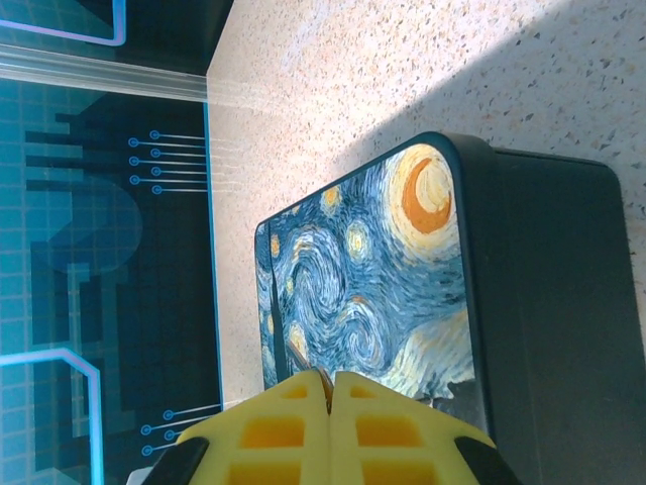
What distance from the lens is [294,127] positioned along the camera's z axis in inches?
14.82

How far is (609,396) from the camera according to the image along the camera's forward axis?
0.114 metres

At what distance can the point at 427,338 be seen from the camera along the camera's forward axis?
0.107m

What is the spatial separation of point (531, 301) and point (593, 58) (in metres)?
0.098

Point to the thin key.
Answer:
(323, 378)

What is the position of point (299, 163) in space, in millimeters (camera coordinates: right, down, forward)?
(-24, -78, 369)

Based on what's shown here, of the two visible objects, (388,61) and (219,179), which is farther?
(219,179)

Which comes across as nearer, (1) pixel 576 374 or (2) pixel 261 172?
(1) pixel 576 374

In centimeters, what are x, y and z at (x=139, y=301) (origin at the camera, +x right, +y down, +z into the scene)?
(-34.5, 10.3, 73.5)

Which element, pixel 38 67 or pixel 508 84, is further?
pixel 38 67

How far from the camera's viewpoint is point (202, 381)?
77.0 centimetres

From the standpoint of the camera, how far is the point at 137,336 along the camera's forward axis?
2.386ft

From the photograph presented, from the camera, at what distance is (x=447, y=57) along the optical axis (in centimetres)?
19.9

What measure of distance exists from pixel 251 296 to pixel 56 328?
0.405 m

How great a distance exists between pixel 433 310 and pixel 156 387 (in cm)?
75.5

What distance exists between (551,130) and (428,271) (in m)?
0.091

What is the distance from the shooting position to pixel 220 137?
0.655 meters

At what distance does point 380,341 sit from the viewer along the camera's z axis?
0.421ft
